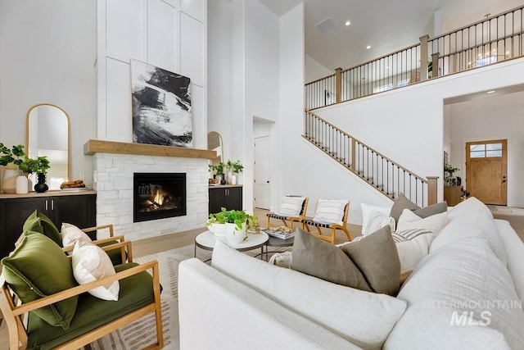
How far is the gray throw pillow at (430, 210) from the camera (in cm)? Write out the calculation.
Opposite edges: (414, 213), (447, 203)
Physical span ≈ 33.1 cm
Apparent span = √((447 − 414)² + (213 − 203)²) = 34 px
Focal length ≈ 220 px
Depth = focal length × physical span ÷ apparent span = 220 × 33.1 ÷ 34 = 214.2 cm
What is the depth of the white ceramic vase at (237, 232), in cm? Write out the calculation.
Opposite edges: (234, 223), (234, 245)
Physical span ≈ 21.9 cm
Apparent span = 245 − 223 = 22 px
Depth = focal length × physical span ÷ apparent span = 220 × 21.9 ÷ 22 = 219.0 cm
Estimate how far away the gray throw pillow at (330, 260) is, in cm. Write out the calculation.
Opposite edges: (290, 262), (371, 289)
Physical span ≈ 32.0 cm
Apparent span = √((371 − 290)² + (289 − 262)²) = 85 px
Depth = focal length × physical span ÷ apparent span = 220 × 32.0 ÷ 85 = 82.8 cm
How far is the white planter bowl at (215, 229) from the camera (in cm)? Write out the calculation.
Opposite edges: (207, 227), (225, 227)
Physical span ≈ 19.2 cm
Apparent span = 225 − 207 = 18 px
Depth = focal length × physical span ÷ apparent span = 220 × 19.2 ÷ 18 = 234.7 cm
